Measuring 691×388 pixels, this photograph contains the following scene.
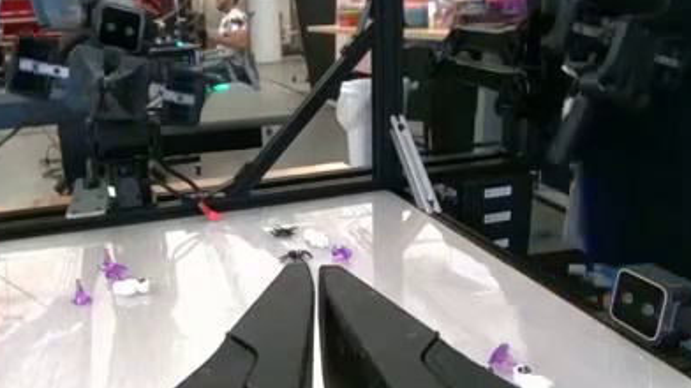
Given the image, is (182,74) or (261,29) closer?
(182,74)

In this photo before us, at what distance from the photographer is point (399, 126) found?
0.808m

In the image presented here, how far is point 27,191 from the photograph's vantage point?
3.118 metres

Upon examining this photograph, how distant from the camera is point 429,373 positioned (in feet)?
0.222

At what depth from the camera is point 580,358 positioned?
0.435m

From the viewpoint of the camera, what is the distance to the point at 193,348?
0.437 metres

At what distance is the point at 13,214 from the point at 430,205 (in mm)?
549

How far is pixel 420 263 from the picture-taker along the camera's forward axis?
1.931 feet

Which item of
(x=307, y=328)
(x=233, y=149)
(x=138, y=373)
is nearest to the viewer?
(x=307, y=328)

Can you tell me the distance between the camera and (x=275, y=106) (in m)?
1.188

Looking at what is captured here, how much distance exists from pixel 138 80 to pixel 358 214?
32.0 centimetres

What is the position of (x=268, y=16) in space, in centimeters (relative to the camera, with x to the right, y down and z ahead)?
(-56.5, -128.6, 410.5)

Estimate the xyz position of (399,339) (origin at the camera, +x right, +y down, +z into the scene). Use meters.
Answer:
(0.007, 0.019, 0.076)

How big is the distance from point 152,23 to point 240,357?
569mm

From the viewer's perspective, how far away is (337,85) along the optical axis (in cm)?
77.9

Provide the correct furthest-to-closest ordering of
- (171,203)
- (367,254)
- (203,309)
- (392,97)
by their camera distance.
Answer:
(392,97) > (171,203) > (367,254) > (203,309)

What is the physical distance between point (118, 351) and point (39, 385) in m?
0.062

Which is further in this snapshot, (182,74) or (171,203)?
(171,203)

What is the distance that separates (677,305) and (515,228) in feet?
1.636

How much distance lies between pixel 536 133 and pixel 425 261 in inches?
16.73

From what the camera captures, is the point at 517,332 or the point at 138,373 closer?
the point at 138,373

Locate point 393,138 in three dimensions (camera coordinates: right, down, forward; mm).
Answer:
(63, -77, 807)

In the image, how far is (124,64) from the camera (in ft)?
1.737
